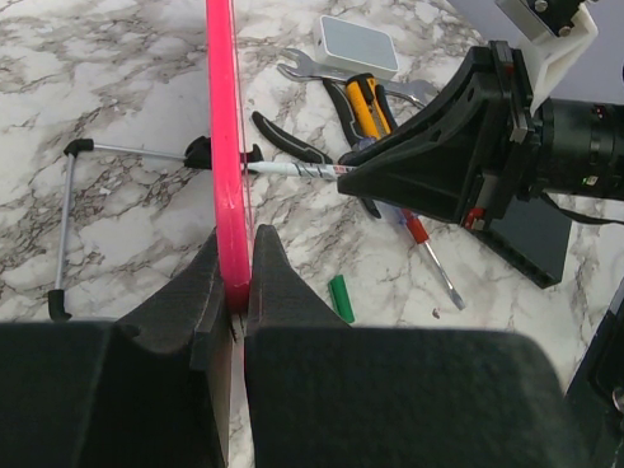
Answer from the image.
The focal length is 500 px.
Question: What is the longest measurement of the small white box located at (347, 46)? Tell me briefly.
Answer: 4.2 inches or so.

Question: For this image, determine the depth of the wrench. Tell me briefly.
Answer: That's 25.0 inches.

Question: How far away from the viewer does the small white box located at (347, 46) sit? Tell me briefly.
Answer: About 23.4 inches from the camera.

